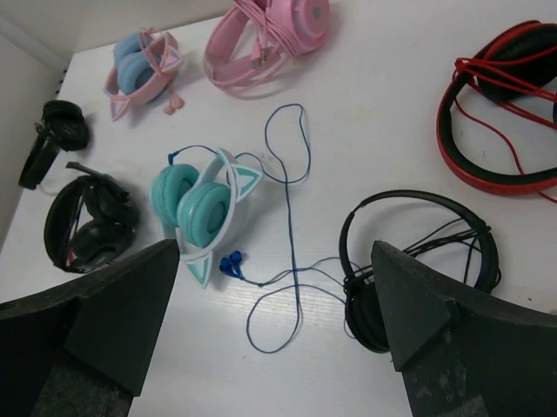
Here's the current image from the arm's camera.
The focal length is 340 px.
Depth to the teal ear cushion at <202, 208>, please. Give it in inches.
Roughly 16.8 in from the viewpoint.
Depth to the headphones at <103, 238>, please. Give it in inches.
Roughly 19.1 in from the viewpoint.
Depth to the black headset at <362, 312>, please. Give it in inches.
Roughly 13.0 in from the viewpoint.
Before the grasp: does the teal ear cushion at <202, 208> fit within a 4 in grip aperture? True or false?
True.
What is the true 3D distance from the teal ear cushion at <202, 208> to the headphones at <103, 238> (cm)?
I'd say 17.3 cm.
